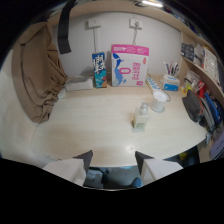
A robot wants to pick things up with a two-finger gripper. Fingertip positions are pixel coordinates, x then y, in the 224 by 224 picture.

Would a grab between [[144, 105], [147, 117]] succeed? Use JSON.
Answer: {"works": true}

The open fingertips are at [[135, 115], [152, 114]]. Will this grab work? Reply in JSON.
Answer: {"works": false, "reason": "slips"}

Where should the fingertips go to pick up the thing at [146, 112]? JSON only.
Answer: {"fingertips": [[134, 110], [151, 111]]}

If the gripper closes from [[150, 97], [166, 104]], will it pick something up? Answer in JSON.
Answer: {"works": true}

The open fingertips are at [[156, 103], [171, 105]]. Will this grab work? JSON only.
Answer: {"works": false, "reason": "finger_hits_object"}

